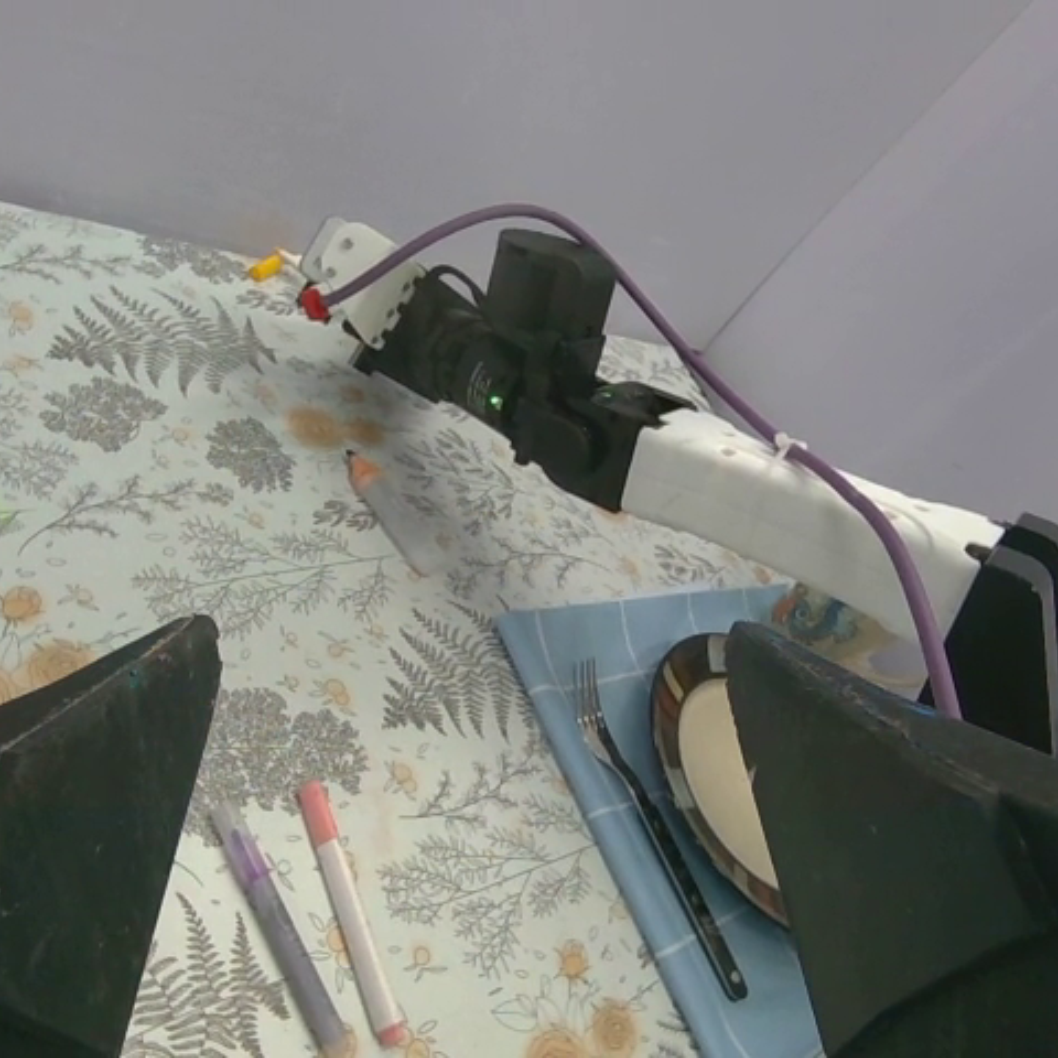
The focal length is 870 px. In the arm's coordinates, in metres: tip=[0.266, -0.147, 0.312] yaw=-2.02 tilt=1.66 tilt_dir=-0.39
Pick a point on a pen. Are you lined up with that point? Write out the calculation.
Pen: at (311, 1001)
Where the gripper would land if lowered straight down: (77, 1054)
Error right in the image: about 0.087 m
Error up in the image: about 0.031 m
Image right, in the arm's axes = (cos(yaw), sin(yaw)) = (cos(-2.02), sin(-2.02)) = (-0.434, -0.901)
Image up, in the arm's axes = (-sin(yaw), cos(yaw)) = (0.901, -0.434)
Move = error right * image right + error up * image up = 0.087 * (-0.434, -0.901) + 0.031 * (0.901, -0.434) = (-0.010, -0.092) m
Goal = tip + move = (0.266, -0.147) + (-0.010, -0.092) = (0.256, -0.239) m
Distance to move = sqrt((-0.010)^2 + (-0.092)^2) = 0.093 m
Lined up (within 0.02 m)? 0.093 >= 0.02, so no
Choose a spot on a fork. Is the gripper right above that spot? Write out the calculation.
Fork: at (596, 732)
Where the gripper would land if lowered straight down: (77, 1054)
Error right in the image: about 0.250 m
Error up in the image: about 0.217 m
Image right, in the arm's axes = (cos(yaw), sin(yaw)) = (cos(-2.02), sin(-2.02)) = (-0.434, -0.901)
Image up, in the arm's axes = (-sin(yaw), cos(yaw)) = (0.901, -0.434)
Move = error right * image right + error up * image up = 0.250 * (-0.434, -0.901) + 0.217 * (0.901, -0.434) = (0.087, -0.319) m
Goal = tip + move = (0.266, -0.147) + (0.087, -0.319) = (0.353, -0.466) m
Distance to move = sqrt(0.087^2 + (-0.319)^2) = 0.331 m
Lined up (within 0.02 m)? 0.331 >= 0.02, so no
